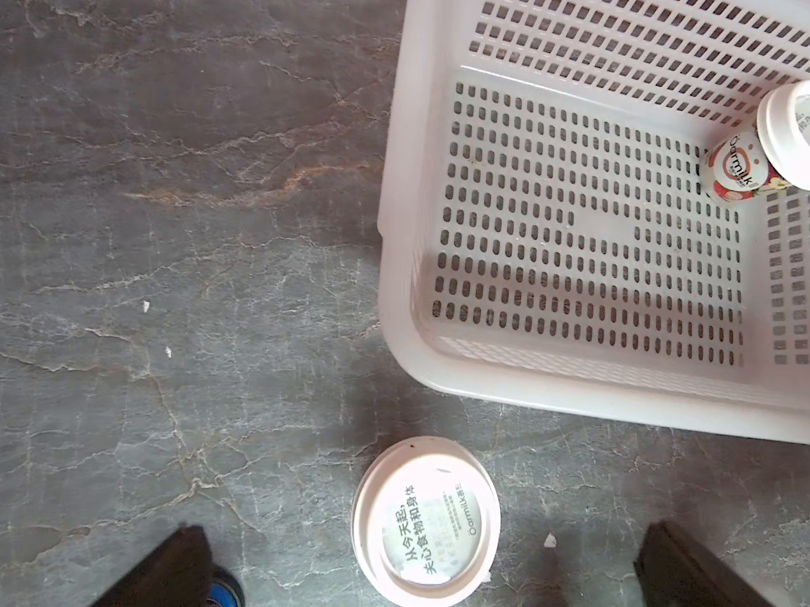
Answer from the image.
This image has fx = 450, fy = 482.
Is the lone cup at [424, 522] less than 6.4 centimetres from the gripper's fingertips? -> Nope
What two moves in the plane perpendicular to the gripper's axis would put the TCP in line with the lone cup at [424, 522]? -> Left: 0.1 centimetres, down: 10.5 centimetres
